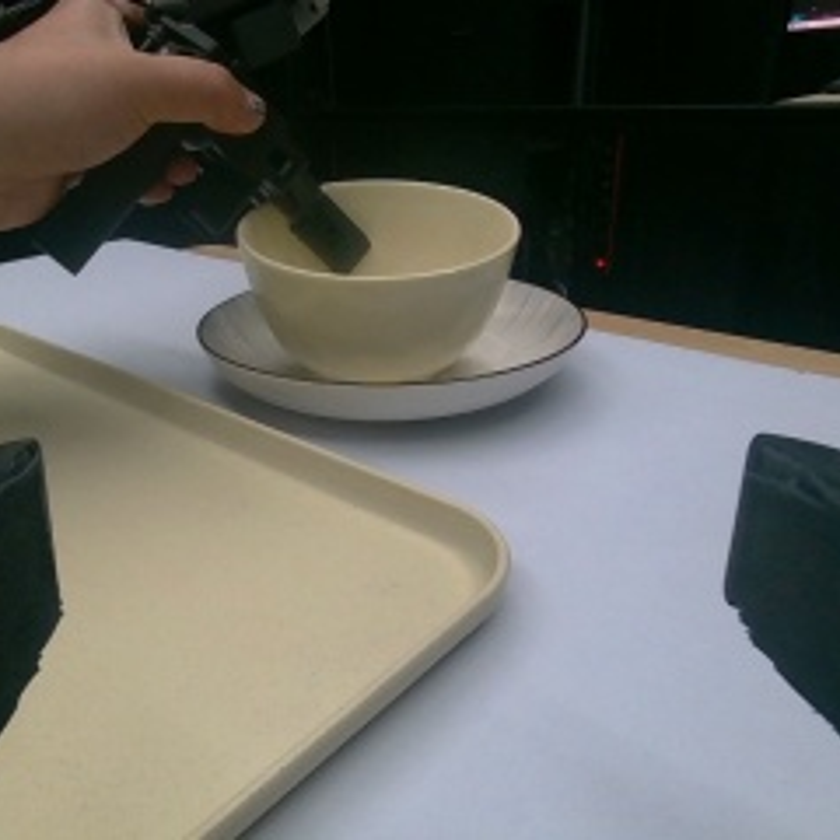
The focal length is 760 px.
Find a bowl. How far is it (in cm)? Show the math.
Location: (372, 323)
Opposite edges: (250, 280), (505, 280)
Apparent span = 505 - 250 = 255 px
Actual span ≈ 10.8 cm
Depth = focal length * actual span / apparent span = 760 * 10.8 / 255 = 32.2 cm
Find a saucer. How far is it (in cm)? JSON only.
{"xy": [540, 323], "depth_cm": 36.8}
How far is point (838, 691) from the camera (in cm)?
7.7
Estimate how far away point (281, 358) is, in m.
0.38
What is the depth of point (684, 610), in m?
0.21
